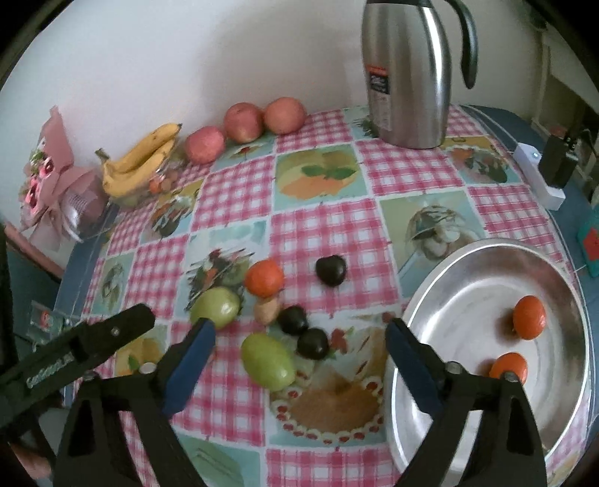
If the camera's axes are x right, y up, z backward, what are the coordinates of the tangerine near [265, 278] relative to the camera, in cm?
[-2.9, -1.8, -19.9]

